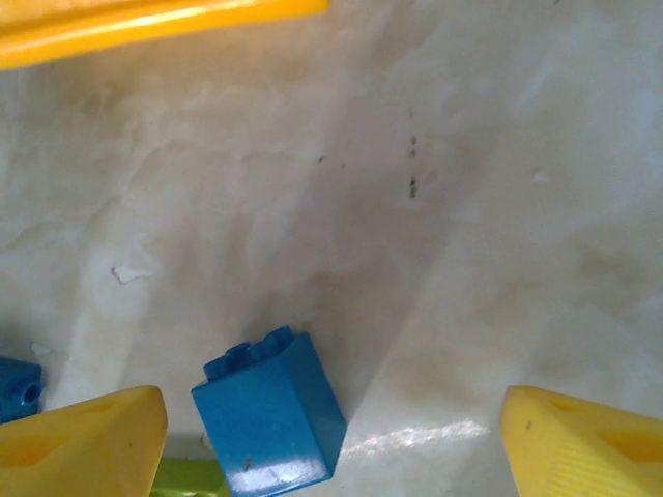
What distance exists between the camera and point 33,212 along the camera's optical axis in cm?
16.5

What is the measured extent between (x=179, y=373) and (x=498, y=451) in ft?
0.391

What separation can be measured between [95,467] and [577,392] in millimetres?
137

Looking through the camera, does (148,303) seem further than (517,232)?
Yes

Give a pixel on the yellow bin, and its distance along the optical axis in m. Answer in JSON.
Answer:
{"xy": [155, 26], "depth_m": 0.120}

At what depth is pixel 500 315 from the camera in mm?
136

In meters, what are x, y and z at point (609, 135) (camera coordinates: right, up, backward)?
(0.088, 0.037, -0.128)

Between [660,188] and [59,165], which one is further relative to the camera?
[59,165]

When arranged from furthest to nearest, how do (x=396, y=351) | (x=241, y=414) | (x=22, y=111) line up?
(x=22, y=111) → (x=396, y=351) → (x=241, y=414)

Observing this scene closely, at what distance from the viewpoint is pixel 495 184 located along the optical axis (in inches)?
5.28

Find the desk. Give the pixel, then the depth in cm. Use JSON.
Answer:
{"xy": [467, 206], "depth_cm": 13.6}

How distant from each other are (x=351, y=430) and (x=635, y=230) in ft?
0.379

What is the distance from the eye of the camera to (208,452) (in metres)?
0.156

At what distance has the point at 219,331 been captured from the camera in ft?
0.504

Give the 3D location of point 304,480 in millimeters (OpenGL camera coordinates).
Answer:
(-8, -67, -118)

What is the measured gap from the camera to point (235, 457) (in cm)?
12.2

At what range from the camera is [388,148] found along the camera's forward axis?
140mm

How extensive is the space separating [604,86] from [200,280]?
15.2cm

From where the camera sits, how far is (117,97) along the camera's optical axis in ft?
0.513
